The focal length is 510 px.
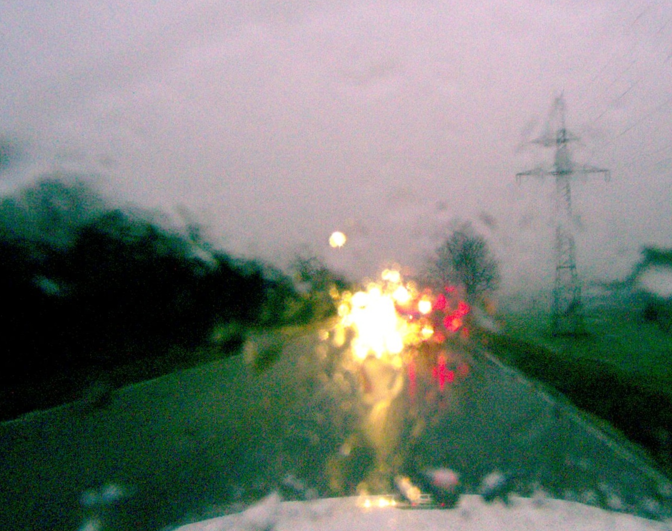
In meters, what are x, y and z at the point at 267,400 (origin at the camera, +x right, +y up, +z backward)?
(-1.07, -2.20, -8.49)

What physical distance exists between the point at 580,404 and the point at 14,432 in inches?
298

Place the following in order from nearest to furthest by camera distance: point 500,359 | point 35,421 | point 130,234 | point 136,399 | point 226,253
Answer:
point 35,421 → point 136,399 → point 500,359 → point 130,234 → point 226,253

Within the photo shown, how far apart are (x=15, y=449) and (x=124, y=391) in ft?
13.7

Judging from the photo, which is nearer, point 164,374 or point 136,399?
point 136,399

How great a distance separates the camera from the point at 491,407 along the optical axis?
22.7ft

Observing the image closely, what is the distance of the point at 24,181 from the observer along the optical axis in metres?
16.9

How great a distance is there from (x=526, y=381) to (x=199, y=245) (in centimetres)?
1920

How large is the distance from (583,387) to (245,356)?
1106cm

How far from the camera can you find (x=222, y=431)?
6316 mm

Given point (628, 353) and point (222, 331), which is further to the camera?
point (628, 353)

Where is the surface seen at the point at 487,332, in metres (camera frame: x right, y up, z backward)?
(7.22, -3.12, -23.06)

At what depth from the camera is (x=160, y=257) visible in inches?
915

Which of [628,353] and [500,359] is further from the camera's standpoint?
[628,353]

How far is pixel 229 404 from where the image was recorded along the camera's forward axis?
26.9 ft

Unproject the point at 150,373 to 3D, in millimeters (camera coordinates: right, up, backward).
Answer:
(-4249, -2550, -12589)

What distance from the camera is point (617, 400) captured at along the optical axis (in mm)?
6781

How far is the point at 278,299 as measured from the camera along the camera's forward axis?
36504mm

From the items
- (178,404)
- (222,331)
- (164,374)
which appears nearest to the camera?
(178,404)

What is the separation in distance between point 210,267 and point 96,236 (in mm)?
10799

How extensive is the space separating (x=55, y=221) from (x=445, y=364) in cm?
1335

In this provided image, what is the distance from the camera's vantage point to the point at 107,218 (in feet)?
63.2

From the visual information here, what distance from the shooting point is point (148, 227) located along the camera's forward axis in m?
23.1
